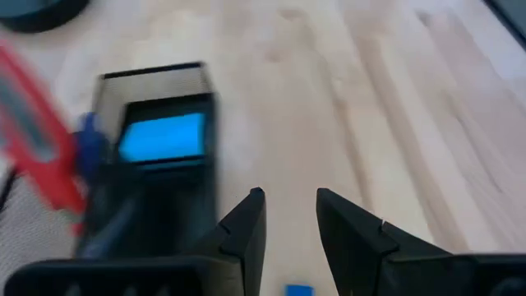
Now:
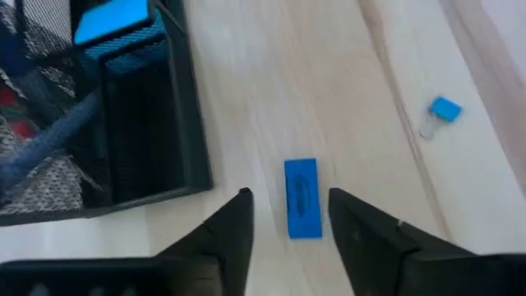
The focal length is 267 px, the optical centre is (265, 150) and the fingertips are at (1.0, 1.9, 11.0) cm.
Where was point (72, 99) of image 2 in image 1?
[118, 206]
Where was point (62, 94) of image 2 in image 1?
[114, 202]
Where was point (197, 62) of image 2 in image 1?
[219, 173]
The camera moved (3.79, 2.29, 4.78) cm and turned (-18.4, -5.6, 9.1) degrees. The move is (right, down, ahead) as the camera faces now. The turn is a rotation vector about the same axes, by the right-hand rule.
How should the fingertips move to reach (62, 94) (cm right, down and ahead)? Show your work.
Same point in image 1: (114, 202)
Lens distortion: small
With the camera's turn undone = (114, 202) rotated by (18.4, 5.6, -9.1) degrees = (152, 135)
Disparity in x = 152 - 62 = 90 px
Pixels from centre = 152 - 265 = -113 px
Depth = (focal length * move right - pixels from centre * move ahead) / disparity = (267 * 3.79 - (-113) * 4.78) / 90 = (1011.93 - (-540.14)) / 90 = 1552.07 / 90 = 17.2 cm
Right of the camera ≈ -13.2 cm
Down from the camera ≈ -3.7 cm
From the fingertips = (right, down, depth) - fingertips = (-13.2, -3.7, 17.2) - (1.0, 1.9, 11.0) = (-14.2, -5.6, 6.2) cm
Is that point where the fingertips would close? no
